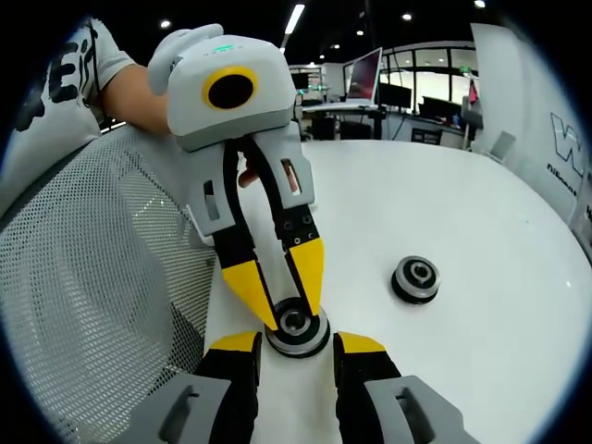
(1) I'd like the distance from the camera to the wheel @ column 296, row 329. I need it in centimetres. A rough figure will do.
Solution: 11 centimetres
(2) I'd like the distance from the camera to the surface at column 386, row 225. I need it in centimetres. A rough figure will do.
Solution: 21 centimetres
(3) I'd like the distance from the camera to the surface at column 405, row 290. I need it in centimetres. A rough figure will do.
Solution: 13 centimetres
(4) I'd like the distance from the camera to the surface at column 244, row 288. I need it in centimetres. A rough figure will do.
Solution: 11 centimetres
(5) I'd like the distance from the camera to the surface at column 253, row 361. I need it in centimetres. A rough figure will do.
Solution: 7 centimetres
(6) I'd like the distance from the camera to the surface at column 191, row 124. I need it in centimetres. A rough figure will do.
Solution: 8 centimetres
